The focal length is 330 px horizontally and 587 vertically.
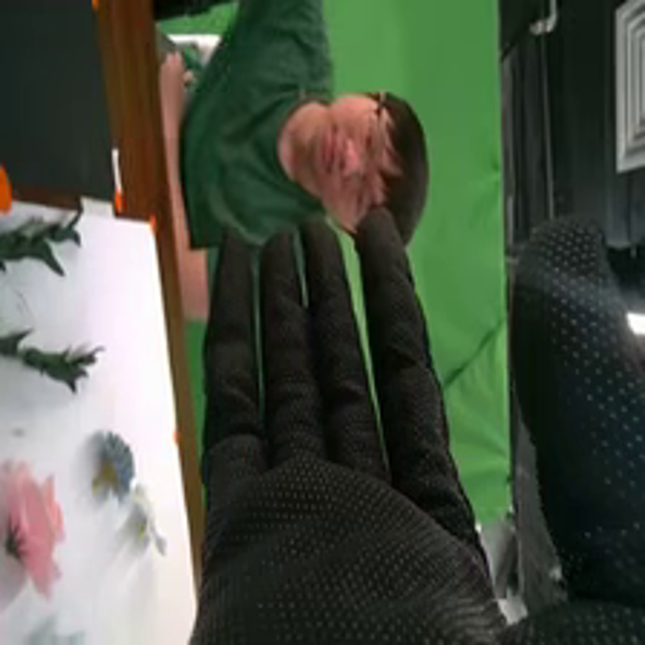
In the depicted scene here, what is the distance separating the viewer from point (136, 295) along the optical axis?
34.6 centimetres

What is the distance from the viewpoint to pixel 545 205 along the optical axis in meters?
2.352

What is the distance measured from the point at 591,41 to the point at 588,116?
26.3cm

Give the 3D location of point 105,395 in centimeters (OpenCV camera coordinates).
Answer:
(-19.5, 3.8, 28.5)

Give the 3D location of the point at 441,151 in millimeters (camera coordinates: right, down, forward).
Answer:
(494, -405, 1377)

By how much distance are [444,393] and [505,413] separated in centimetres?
26.7

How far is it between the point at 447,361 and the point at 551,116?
1.715 m

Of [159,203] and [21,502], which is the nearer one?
[21,502]

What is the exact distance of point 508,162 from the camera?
2.633m

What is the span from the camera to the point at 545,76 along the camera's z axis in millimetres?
2371

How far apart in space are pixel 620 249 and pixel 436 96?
1.422 metres

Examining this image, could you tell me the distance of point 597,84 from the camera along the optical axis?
2.040 m

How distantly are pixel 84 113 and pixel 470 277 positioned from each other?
4.540 ft

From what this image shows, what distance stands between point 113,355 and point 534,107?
2938 mm

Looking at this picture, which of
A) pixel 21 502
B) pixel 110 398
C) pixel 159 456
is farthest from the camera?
pixel 159 456

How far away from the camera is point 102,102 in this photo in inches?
12.24

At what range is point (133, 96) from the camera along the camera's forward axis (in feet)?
1.216

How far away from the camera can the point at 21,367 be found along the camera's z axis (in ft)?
0.688

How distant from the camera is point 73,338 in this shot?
254 mm

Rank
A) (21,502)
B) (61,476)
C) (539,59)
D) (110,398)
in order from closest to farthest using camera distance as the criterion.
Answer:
(21,502) < (61,476) < (110,398) < (539,59)

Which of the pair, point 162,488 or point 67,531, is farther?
point 162,488

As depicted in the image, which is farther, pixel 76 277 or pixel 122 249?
pixel 122 249

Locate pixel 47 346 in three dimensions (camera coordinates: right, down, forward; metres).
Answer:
(-0.199, 0.011, 0.231)
